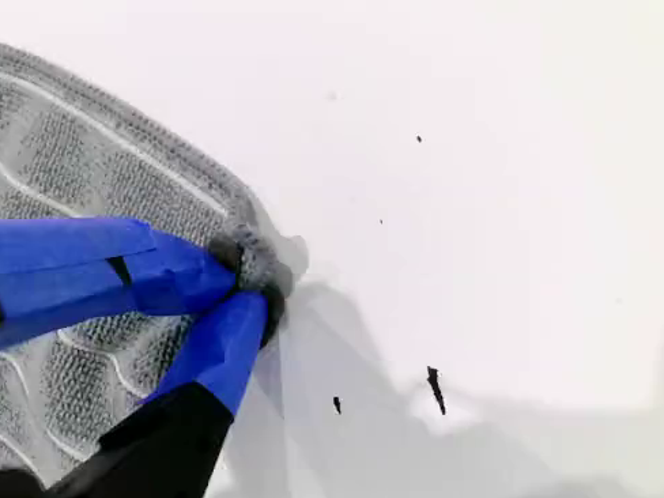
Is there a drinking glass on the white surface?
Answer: No, there isn't.
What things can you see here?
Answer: Gripper fingers, a textured cloth, a white surface, small dark marks
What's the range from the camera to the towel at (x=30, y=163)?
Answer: 15.1 centimetres.
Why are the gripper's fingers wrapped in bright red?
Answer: The gripper's fingers are actually covered in blue, not red.
